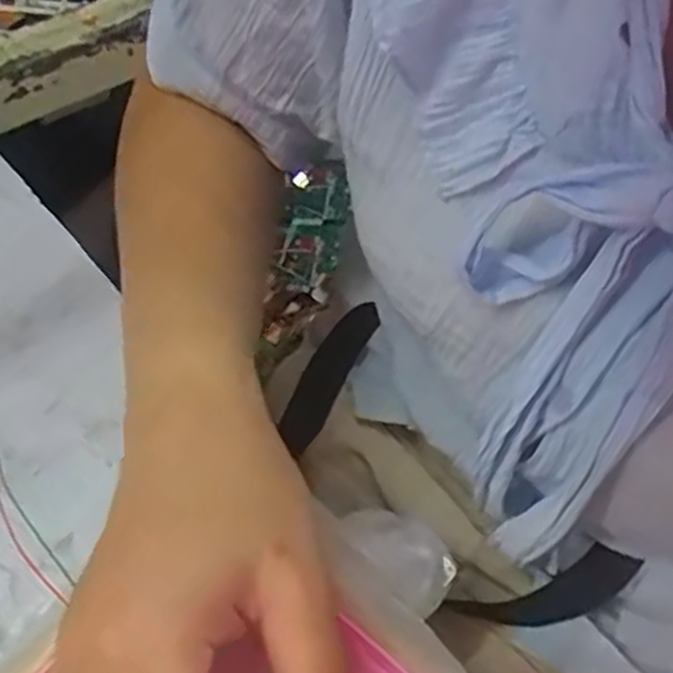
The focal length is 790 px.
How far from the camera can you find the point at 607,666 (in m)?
0.358

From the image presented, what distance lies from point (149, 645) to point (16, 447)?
0.200 m

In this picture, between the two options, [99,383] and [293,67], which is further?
[99,383]

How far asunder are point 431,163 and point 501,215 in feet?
0.108

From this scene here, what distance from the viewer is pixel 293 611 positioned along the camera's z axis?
22.3 cm

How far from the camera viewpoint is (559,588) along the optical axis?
1.180 ft

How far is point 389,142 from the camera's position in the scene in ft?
0.967

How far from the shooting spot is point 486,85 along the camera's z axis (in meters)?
0.257

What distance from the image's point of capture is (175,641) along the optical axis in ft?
0.666

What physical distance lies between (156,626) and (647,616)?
27.4 centimetres

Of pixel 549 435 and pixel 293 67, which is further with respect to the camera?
pixel 293 67

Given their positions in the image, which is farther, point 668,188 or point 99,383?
point 99,383

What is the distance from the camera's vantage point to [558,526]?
29.4cm

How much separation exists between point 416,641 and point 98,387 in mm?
198

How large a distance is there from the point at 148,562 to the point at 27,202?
0.324m

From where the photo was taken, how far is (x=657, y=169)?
0.697 feet

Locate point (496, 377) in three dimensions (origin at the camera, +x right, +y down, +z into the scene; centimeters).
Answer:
(6.1, 1.5, 30.5)

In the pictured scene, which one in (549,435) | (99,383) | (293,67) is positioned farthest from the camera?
(99,383)

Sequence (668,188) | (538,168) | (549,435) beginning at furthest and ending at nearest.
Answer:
(549,435)
(538,168)
(668,188)

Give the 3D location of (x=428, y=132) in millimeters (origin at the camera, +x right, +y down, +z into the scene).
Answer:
(32, -72, 277)

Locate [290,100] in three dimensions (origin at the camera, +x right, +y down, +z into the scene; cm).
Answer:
(-2.0, -10.3, 34.1)

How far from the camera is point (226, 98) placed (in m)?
0.357

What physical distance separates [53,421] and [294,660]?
0.209 metres
